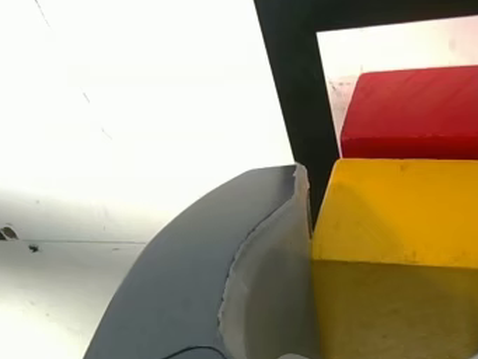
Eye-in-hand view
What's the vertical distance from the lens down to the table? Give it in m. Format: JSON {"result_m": 0.166}
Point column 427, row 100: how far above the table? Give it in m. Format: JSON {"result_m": 0.021}
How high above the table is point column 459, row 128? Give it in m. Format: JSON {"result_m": 0.037}
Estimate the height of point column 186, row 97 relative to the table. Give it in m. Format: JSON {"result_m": 0.000}
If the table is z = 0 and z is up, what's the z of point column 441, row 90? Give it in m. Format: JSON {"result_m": 0.015}
